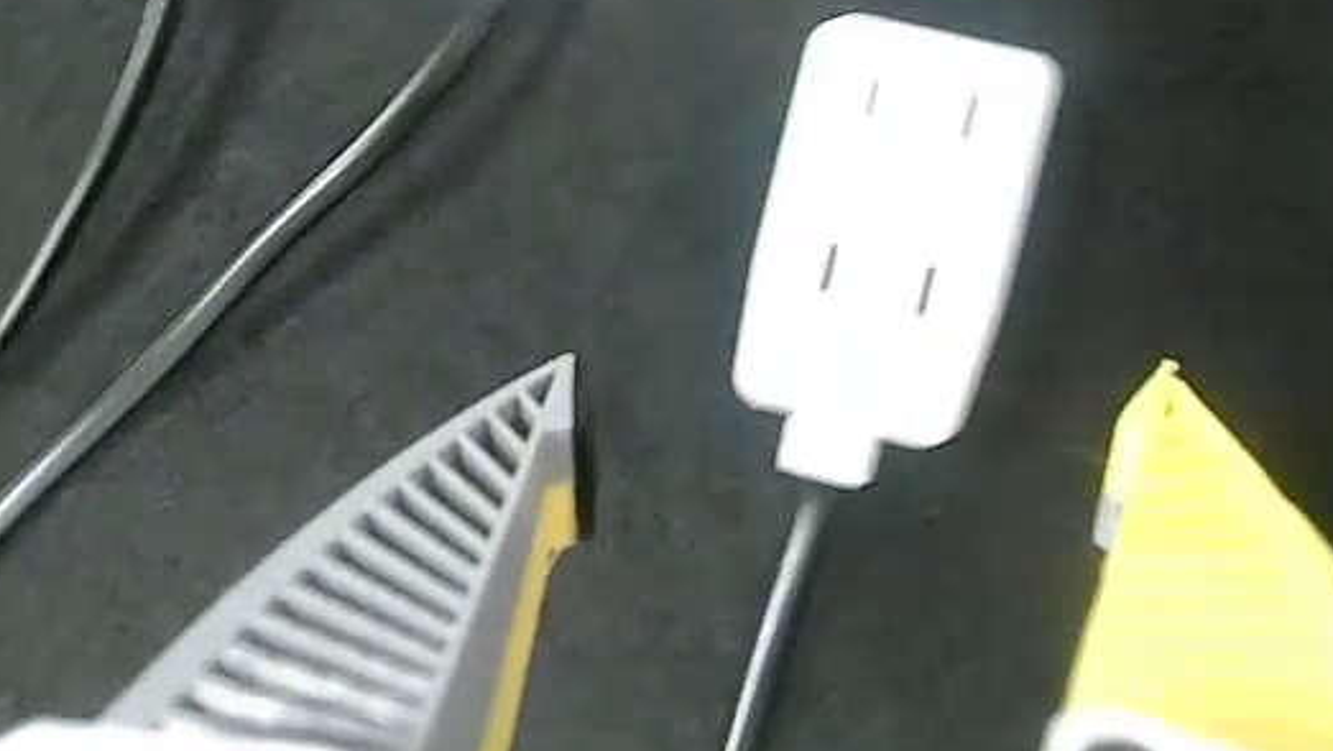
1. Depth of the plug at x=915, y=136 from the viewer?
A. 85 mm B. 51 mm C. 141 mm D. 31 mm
C. 141 mm
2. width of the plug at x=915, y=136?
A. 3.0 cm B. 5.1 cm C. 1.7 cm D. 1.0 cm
A. 3.0 cm
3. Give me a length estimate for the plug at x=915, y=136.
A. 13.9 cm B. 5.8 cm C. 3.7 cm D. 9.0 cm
B. 5.8 cm
